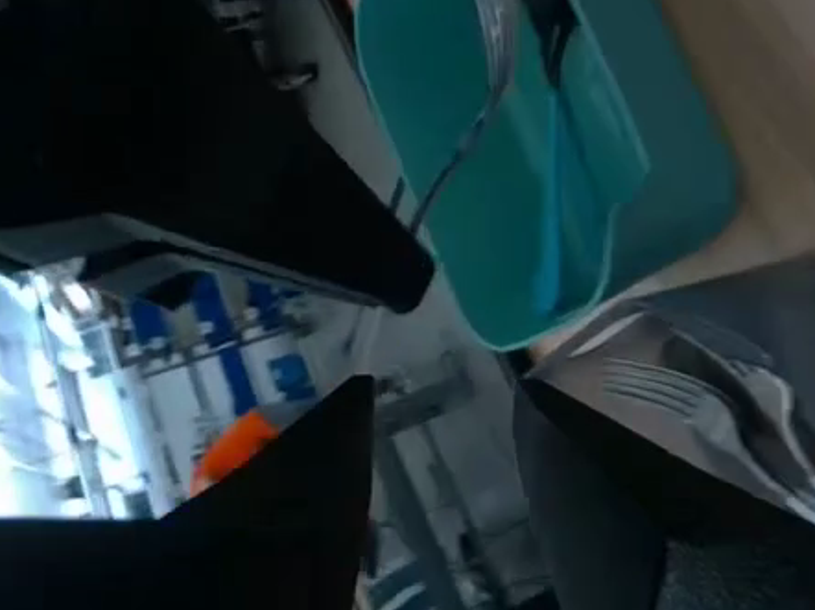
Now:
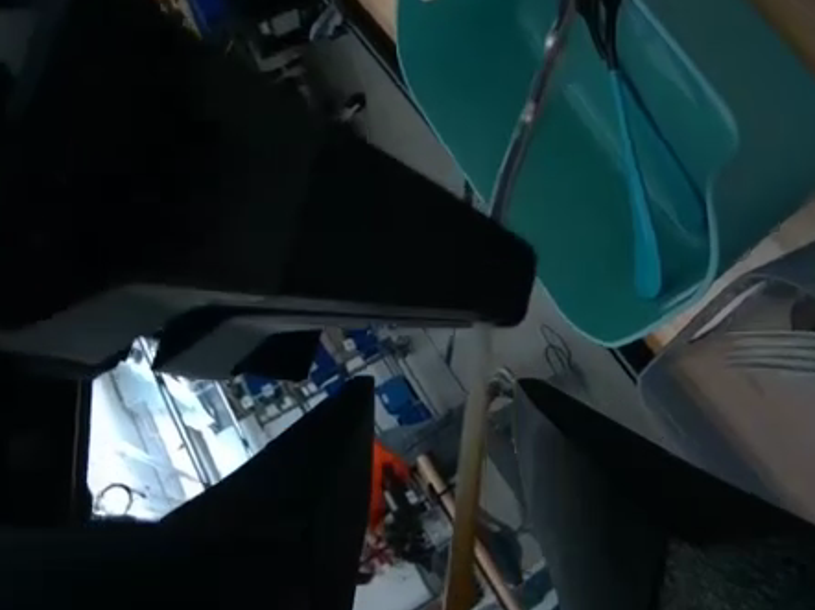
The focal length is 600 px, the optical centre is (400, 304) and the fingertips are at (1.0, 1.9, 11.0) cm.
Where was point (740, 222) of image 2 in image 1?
[632, 256]
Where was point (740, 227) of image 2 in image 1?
[631, 261]
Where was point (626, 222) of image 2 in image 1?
[536, 239]
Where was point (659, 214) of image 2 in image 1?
[567, 238]
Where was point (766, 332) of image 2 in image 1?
[638, 364]
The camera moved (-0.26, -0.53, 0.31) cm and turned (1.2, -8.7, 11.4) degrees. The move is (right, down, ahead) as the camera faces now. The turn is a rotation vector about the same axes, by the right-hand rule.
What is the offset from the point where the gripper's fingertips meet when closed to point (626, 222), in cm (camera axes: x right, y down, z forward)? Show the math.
Match in image 1: (536, 239)
Lens distortion: small, but the shift is too small to rely on once the turn is undone
Depth ≈ 32.1 cm
Right of the camera = (x − centre x) × depth ÷ focal length = (626 − 400) × 32.1 ÷ 600 = 12.1 cm
Down from the camera = (y − centre y) × depth ÷ focal length = (222 − 304) × 32.1 ÷ 600 = -4.4 cm
From the fingertips = (right, down, depth) − fingertips = (12.1, -4.4, 32.1) − (1.0, 1.9, 11.0) = (11.1, -6.3, 21.1) cm
Is that point where the fingertips would close? no
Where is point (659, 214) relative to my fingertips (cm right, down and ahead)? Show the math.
Match in image 1: (567, 238)
Lens distortion: small
Corrected for the turn = (567, 238) rotated by (-1.2, 8.7, -11.4) degrees = (653, 205)
Shift in y = 205 − 214 = -9 px, too small to triangulate
Depth ≈ 31.4 cm
Right of the camera = (x − centre x) × depth ÷ focal length = (659 − 400) × 31.4 ÷ 600 = 13.6 cm
Down from the camera = (y − centre y) × depth ÷ focal length = (214 − 304) × 31.4 ÷ 600 = -4.7 cm
From the fingertips = (right, down, depth) − fingertips = (13.6, -4.7, 31.4) − (1.0, 1.9, 11.0) = (12.6, -6.6, 20.4) cm
Is that point where the fingertips would close? no
